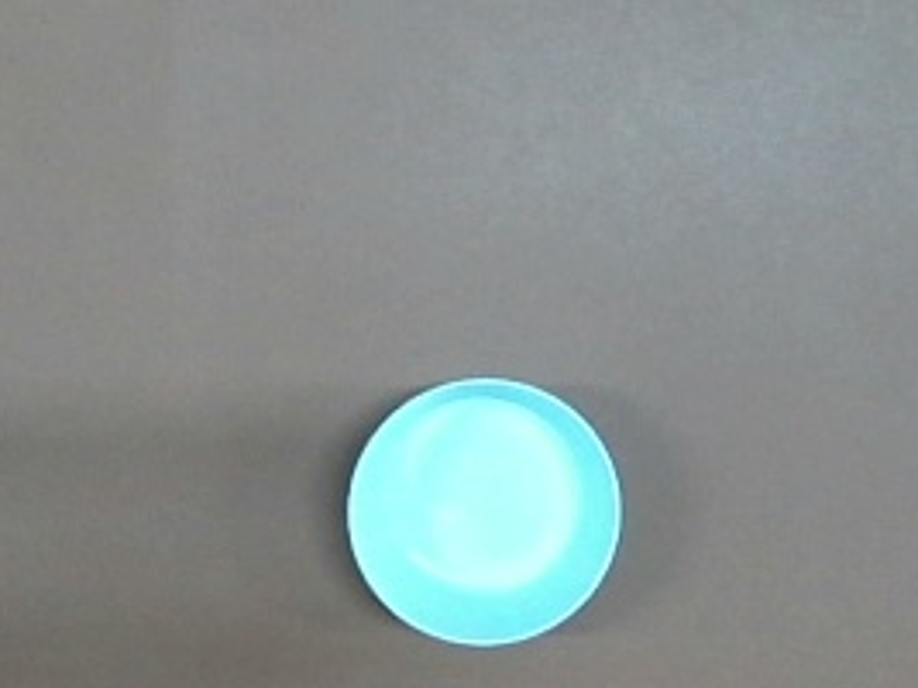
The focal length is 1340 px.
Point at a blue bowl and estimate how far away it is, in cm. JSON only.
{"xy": [486, 486], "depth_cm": 61.4}
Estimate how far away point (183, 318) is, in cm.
61.7
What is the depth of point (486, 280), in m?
0.608
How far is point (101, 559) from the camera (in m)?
0.641
